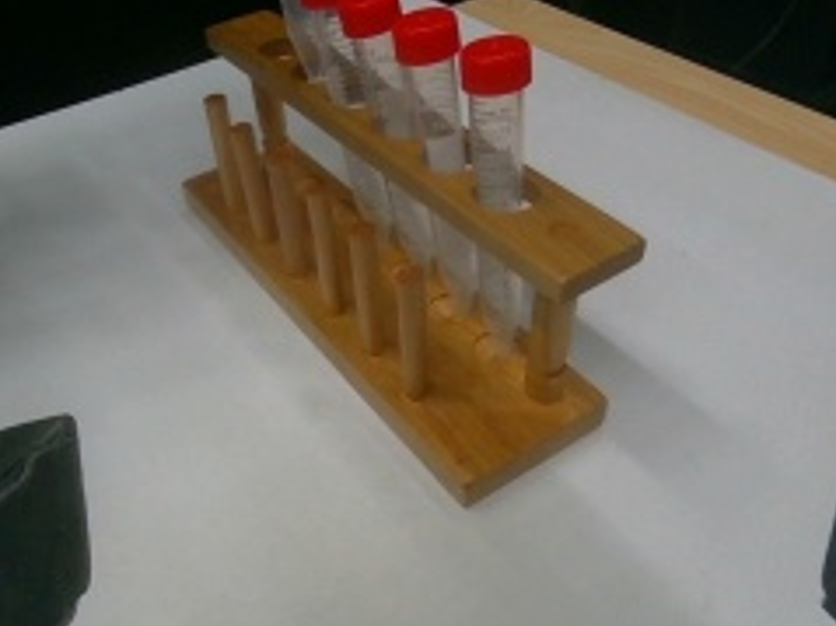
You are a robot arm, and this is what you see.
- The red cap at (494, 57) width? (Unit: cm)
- Probably around 1.9 cm.
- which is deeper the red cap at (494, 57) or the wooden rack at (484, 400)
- That would be the wooden rack.
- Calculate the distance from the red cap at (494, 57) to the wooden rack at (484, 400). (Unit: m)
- Looks like 0.119 m.
